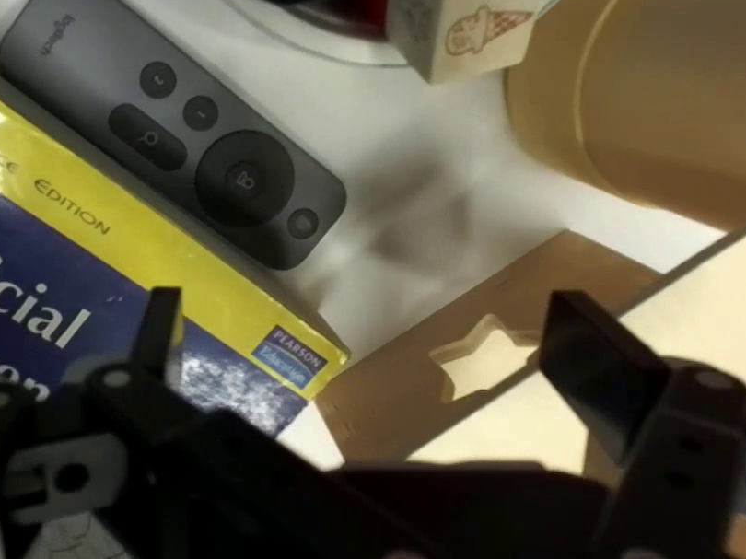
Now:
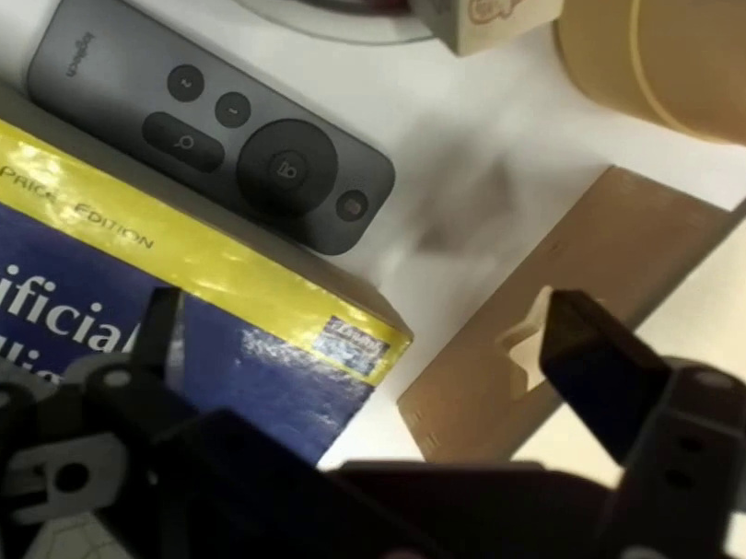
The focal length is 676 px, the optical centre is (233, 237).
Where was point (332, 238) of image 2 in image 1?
[279, 253]
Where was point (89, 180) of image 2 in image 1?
[54, 156]
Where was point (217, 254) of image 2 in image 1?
[171, 249]
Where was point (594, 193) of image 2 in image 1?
[523, 242]
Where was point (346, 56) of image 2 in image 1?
[315, 78]
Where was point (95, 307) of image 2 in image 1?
[40, 287]
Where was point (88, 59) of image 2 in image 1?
[64, 41]
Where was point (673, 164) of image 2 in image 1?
[593, 224]
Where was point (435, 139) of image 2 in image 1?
[386, 170]
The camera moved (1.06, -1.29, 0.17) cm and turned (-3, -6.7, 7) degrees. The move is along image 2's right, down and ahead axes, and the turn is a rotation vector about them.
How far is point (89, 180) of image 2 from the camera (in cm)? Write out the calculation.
In image 1: (54, 156)
Lens distortion: small
Corrected for the turn = (54, 156) rotated by (3, 6.7, -7) degrees = (125, 140)
Parallax in y = 140 − 180 = -40 px
Pixels from centre = 140 − 237 = -97 px
Depth = (focal length × move down − pixels from centre × move ahead) ÷ parallax = (676 × (-1.29) − (-97) × 0.17) ÷ (-40) = (-872.04 − (-16.49)) ÷ (-40) = -855.55 ÷ (-40) = 21.4 cm
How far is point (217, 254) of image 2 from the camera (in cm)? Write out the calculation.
In image 1: (171, 249)
Lens distortion: small
Corrected for the turn = (171, 249) rotated by (3, 6.7, -7) degrees = (250, 216)
Parallax in y = 216 − 254 = -38 px
Pixels from centre = 216 − 237 = -21 px
Depth = (focal length × move down − pixels from centre × move ahead) ÷ parallax = (676 × (-1.29) − (-21) × 0.17) ÷ (-38) = (-872.04 − (-3.57)) ÷ (-38) = -868.47 ÷ (-38) = 22.9 cm
